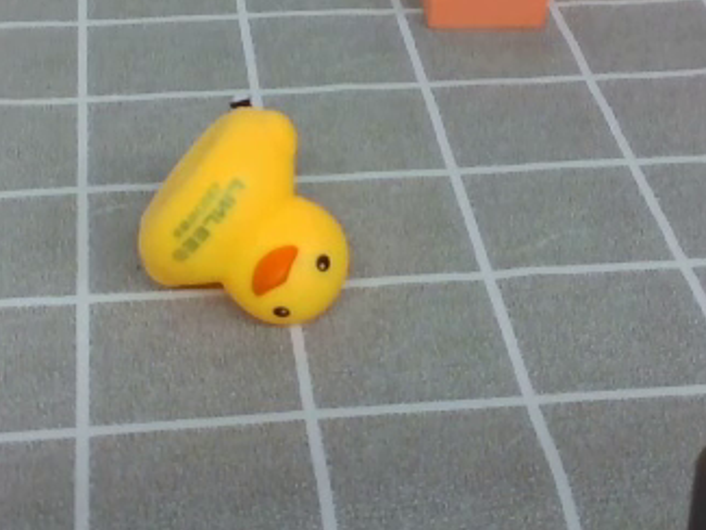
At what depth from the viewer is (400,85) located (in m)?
0.375

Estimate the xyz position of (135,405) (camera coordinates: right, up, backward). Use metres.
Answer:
(-0.047, -0.030, -0.281)

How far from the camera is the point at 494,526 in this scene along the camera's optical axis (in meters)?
0.265

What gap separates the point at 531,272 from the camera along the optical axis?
0.320 m

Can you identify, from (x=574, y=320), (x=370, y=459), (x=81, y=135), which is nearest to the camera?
(x=370, y=459)

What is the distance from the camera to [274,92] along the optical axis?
1.214ft

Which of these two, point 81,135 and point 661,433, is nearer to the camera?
point 661,433

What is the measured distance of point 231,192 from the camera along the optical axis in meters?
0.280

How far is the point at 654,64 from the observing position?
39.1cm

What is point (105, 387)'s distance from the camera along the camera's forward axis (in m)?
0.284

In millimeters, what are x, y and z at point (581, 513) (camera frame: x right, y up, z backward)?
(45, -50, -269)

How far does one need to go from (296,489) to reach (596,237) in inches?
4.30

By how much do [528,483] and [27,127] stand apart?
16.8 cm

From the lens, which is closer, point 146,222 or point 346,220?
point 146,222

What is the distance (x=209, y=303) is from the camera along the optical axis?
1.000 ft

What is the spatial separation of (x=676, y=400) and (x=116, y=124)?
6.42 inches

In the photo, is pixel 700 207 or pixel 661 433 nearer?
pixel 661 433

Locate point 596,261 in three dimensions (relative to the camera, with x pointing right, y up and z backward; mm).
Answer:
(59, 1, -324)

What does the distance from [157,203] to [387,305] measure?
2.34 inches

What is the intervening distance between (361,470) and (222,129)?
0.081 meters

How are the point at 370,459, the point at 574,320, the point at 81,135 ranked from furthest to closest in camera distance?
1. the point at 81,135
2. the point at 574,320
3. the point at 370,459

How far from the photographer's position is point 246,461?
27.2cm
